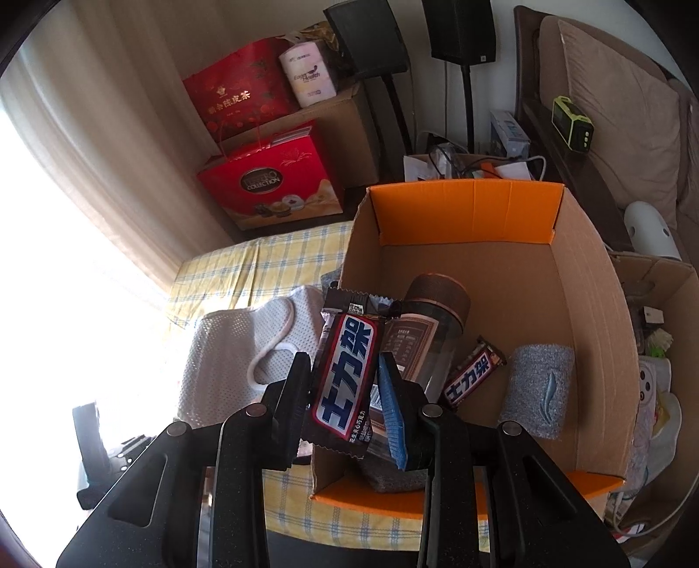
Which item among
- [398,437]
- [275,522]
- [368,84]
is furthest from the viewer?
[368,84]

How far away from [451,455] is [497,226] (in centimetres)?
28.2

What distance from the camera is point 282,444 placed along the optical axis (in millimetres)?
68

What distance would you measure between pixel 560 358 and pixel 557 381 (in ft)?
0.07

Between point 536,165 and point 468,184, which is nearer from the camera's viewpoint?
point 468,184

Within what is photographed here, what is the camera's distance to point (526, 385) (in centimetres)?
18.2

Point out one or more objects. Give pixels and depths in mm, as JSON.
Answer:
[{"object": "white tissue-roll pack", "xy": [308, 72], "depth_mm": 421}, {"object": "red Ferrero gift bag", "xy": [271, 186], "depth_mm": 559}, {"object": "brown carton", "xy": [344, 130], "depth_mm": 513}]

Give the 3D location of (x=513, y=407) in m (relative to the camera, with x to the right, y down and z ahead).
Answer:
(0.142, 0.094, 0.181)

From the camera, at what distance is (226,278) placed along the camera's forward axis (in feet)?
1.33

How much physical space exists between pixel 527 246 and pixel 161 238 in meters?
0.61

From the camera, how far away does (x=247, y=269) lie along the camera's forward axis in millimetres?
401

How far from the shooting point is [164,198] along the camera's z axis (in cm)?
42.8

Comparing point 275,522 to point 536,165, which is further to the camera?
point 536,165

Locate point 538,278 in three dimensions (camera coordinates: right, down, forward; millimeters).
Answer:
(219, -20, 247)

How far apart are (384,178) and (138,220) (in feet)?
1.91

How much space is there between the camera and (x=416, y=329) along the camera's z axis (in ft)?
0.66

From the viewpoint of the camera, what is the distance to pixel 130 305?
16.37 inches

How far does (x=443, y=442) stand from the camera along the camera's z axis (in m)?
0.06
